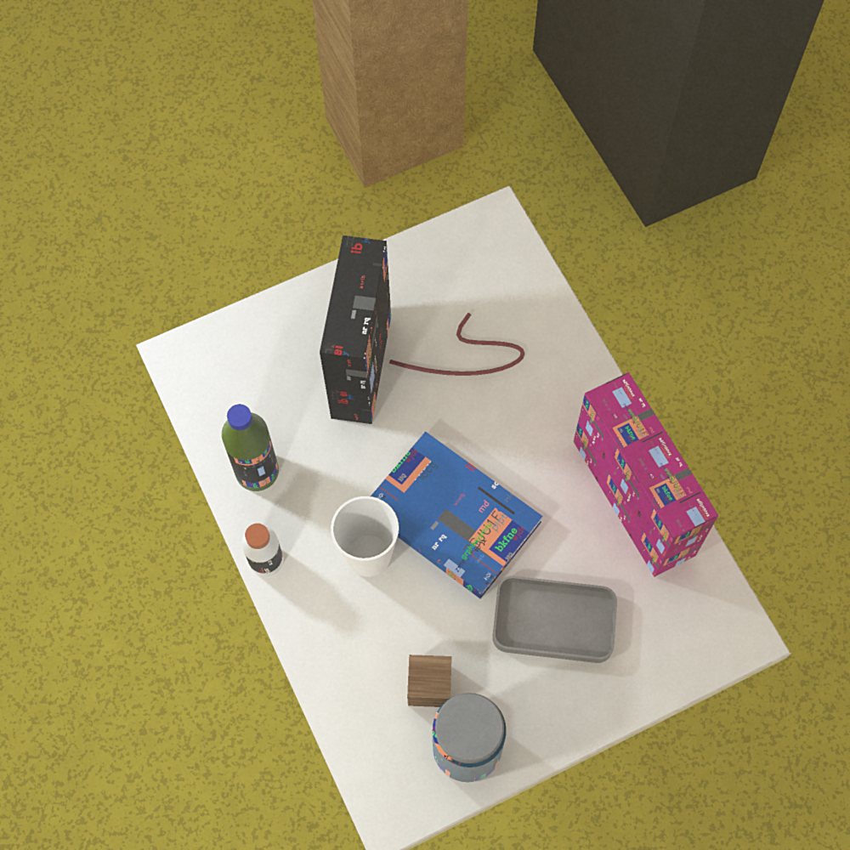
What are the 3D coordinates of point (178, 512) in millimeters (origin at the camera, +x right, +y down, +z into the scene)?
(-498, 178, 2856)

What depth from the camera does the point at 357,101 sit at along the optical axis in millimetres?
2853

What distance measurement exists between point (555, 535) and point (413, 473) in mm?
205

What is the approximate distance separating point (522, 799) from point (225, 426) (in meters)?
1.191

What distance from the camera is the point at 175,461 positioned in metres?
2.900

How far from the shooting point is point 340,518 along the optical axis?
1779 mm

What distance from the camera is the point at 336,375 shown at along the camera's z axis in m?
1.796

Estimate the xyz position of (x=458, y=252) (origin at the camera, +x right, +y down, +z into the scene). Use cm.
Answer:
(4.8, -24.8, 203.3)

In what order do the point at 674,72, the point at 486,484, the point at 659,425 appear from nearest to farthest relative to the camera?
the point at 659,425, the point at 486,484, the point at 674,72

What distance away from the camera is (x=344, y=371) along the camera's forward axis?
1783 millimetres

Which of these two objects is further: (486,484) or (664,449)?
(486,484)

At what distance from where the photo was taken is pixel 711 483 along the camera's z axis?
2874 mm

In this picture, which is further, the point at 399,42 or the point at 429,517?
the point at 399,42

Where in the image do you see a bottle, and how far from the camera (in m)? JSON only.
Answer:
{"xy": [262, 550], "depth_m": 1.769}

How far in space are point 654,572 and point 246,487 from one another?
21.68 inches

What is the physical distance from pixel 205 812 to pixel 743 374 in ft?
4.596

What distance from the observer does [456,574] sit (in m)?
1.821

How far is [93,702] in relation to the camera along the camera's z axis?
8.884 feet
